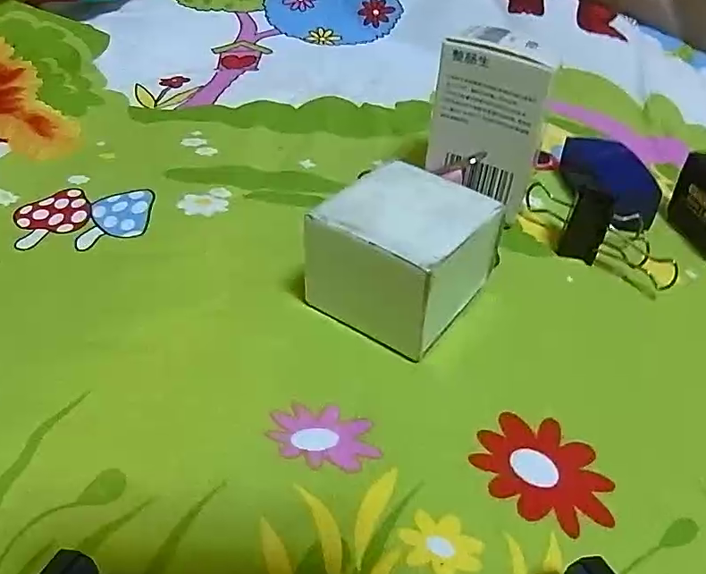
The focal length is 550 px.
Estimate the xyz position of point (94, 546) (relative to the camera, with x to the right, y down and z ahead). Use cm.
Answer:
(-5.9, 5.7, 10.4)

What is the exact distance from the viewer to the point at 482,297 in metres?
0.178

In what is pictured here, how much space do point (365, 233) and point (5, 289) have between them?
0.417ft

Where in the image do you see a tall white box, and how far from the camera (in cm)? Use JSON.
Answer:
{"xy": [490, 114], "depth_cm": 19.0}

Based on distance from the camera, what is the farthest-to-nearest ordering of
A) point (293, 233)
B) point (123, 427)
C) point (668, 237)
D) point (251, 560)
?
point (668, 237) > point (293, 233) > point (123, 427) > point (251, 560)

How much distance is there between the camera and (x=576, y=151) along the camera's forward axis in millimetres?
235

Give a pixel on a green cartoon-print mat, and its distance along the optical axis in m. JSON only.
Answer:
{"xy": [180, 351], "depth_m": 0.151}

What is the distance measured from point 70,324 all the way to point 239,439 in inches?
2.80

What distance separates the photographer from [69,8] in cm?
30.7

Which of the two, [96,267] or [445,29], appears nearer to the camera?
[96,267]

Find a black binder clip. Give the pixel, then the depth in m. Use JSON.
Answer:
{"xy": [586, 226], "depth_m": 0.197}

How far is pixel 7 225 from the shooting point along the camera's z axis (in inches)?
7.61

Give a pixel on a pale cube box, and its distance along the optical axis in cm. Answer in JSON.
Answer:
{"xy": [400, 257], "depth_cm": 13.6}

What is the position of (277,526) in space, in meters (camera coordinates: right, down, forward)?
(-0.017, 0.053, 0.114)

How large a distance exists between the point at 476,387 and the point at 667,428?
0.062 metres

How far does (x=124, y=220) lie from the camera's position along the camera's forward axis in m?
0.198

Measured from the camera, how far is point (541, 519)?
0.119 meters

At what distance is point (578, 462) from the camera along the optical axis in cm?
13.2

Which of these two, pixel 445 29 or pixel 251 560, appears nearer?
pixel 251 560

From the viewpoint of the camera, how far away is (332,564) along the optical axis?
10.8 cm

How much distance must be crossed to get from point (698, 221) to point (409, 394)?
0.570 feet
